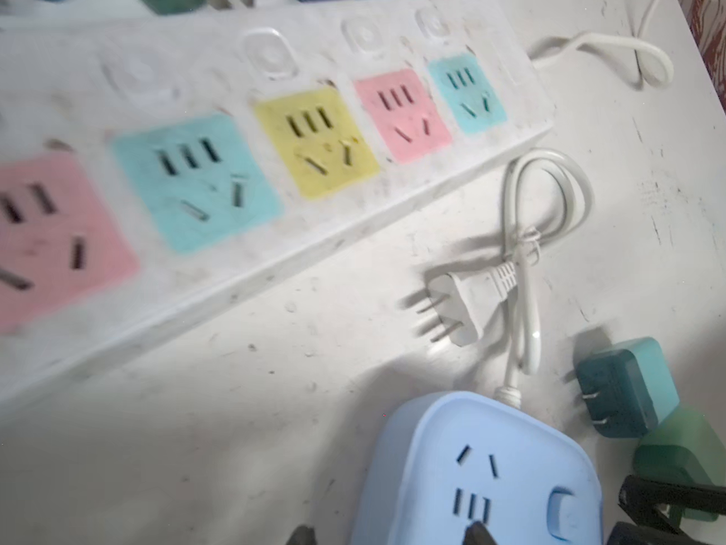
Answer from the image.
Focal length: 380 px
Does the teal plug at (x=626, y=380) fail to be farther from the lens than the white power strip?

no

Pushing the teal plug from its right side in the image, would it travel toward the edge or the middle of the photo?

the middle

The teal plug would linger in the frame longest under a pan in which direction, right or left?

right

If you tore the picture into two strips with a vertical tear separating the light blue square socket block at (x=195, y=175) from the white power strip, which strip would the white power strip be on, the right or left strip?

left

Making a two-panel strip of the white power strip and the light blue square socket block at (x=195, y=175) arranged as they are in the photo, which panel goes on the left, the white power strip or the light blue square socket block at (x=195, y=175)?

the white power strip

Suppose the teal plug and the white power strip were aligned directly in front of the lens, one behind the other. Which would hide the other, the white power strip or the teal plug?

the white power strip

